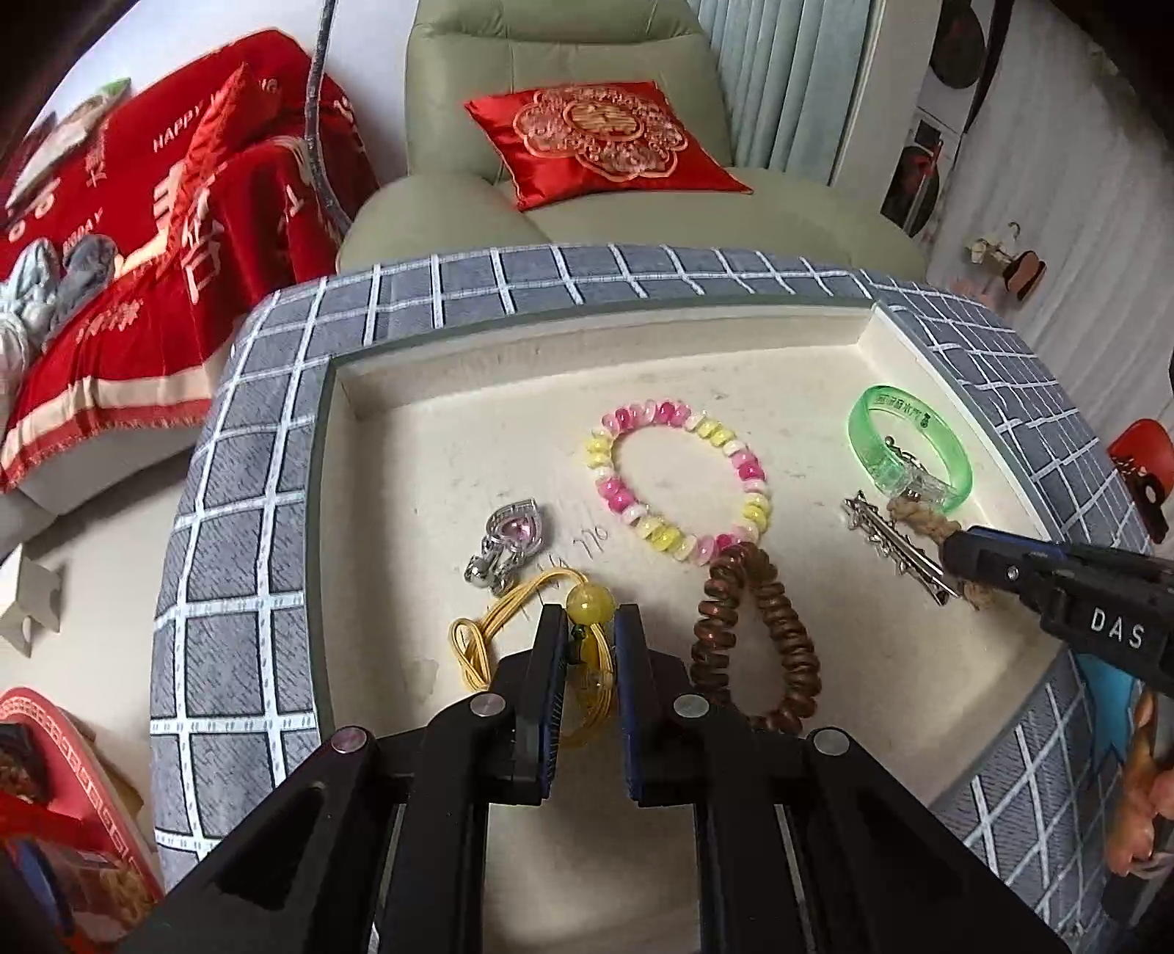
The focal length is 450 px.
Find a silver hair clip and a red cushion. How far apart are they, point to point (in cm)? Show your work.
Silver hair clip: at (511, 538), depth ≈ 14.0 cm
Red cushion: at (585, 137), depth ≈ 56.3 cm
Offset in the image plane ≈ 60.5 cm
Depth offset = 56.3 − 14.0 = 42.3 cm
Total distance = √(offset in the image plane² + depth offset²) = √(60.5² + 42.3²) = 73.8 cm
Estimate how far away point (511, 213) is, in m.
0.507
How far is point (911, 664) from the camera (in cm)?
12.8
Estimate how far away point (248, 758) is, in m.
0.096
